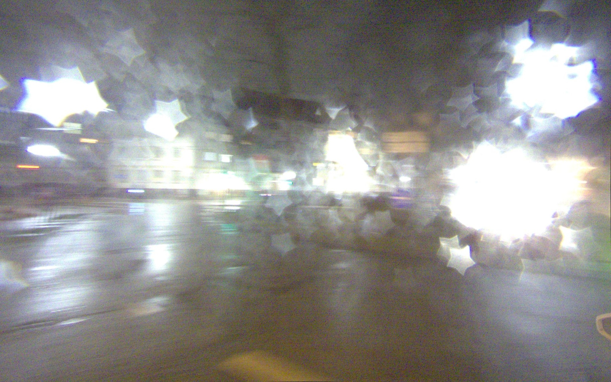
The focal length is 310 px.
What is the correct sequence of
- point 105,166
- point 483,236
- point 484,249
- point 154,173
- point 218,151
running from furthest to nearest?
point 105,166 → point 218,151 → point 154,173 → point 483,236 → point 484,249

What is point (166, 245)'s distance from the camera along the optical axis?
7.80 meters

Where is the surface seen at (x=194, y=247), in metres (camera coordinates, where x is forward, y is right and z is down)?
(7.76, -2.81, 1.30)

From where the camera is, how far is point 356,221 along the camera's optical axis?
9645 mm

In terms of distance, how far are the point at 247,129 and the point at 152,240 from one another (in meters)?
44.5

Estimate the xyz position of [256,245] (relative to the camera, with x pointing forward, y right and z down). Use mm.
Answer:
(8002, -1321, 1290)

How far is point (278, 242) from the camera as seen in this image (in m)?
8.66

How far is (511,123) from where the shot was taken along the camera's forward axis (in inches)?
438

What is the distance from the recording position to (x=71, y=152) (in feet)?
173

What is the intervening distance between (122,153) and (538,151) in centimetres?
5586

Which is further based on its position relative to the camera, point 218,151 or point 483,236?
point 218,151

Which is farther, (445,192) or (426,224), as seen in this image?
(445,192)

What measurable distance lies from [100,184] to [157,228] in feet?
165

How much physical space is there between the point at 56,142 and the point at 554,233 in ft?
220

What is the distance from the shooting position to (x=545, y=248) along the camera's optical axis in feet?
22.7

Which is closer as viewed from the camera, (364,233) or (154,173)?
(364,233)

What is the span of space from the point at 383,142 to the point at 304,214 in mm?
5450

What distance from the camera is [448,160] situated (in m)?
9.56

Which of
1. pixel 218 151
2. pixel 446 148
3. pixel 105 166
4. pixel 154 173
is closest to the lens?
pixel 446 148

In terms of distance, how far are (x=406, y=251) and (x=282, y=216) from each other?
546 centimetres

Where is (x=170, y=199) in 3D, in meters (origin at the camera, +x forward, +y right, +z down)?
(43.12, -18.90, 0.86)

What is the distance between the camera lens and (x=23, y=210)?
7438 millimetres

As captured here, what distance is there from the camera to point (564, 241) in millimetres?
6698
